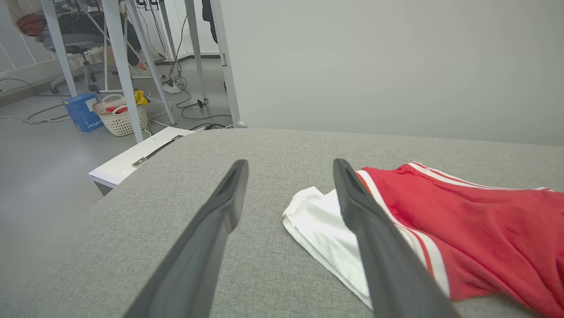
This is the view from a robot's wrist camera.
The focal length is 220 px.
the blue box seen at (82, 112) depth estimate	1.191 meters
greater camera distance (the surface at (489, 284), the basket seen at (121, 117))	the basket seen at (121, 117)
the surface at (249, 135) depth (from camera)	0.410 meters
